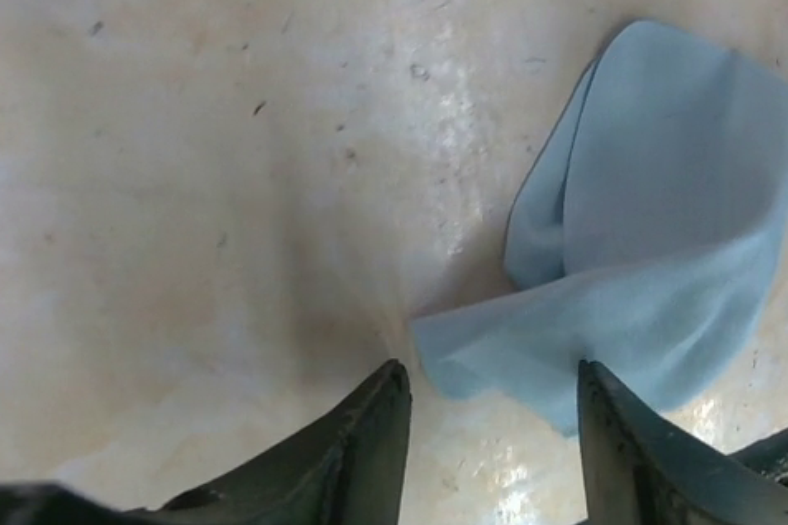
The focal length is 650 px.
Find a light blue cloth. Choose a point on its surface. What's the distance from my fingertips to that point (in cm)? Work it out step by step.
Where the fingertips would meet: at (493, 378), depth: about 14.9 cm
Light blue cloth: at (651, 212), depth: about 15.7 cm
Forward = object depth - fingertip depth = 15.7 - 14.9 = 0.8 cm
Right of the fingertips: about 3.8 cm
Down from the fingertips: about -3.9 cm
Total distance = sqrt(forward^2 + right^2 + down^2) = sqrt(0.8^2 + 3.8^2 + (-3.9)^2) = 5.5 cm
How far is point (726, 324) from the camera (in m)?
0.159
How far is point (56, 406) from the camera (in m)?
0.124
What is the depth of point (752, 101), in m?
0.166
